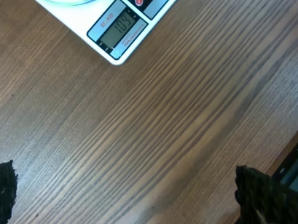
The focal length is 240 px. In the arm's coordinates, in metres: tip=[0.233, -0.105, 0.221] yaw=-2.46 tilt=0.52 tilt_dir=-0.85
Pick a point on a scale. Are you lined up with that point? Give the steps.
Scale: pixel (115, 27)
Spot straight below the gripper: (135, 129)
Offset right in the image: about -0.027 m
Offset up in the image: about 0.137 m
Image right, in the arm's axes = (cos(yaw), sin(yaw)) = (cos(-2.46), sin(-2.46)) = (-0.777, -0.630)
Image up, in the arm's axes = (-sin(yaw), cos(yaw)) = (0.630, -0.777)
Move = offset right * image right + offset up * image up = -0.027 * (-0.777, -0.630) + 0.137 * (0.630, -0.777) = (0.107, -0.089) m
Goal = tip + move = (0.233, -0.105) + (0.107, -0.089) = (0.340, -0.194) m
Distance to move = sqrt(0.107^2 + (-0.089)^2) = 0.139 m
Lined up (within 0.02 m)? 0.139 >= 0.02, so no
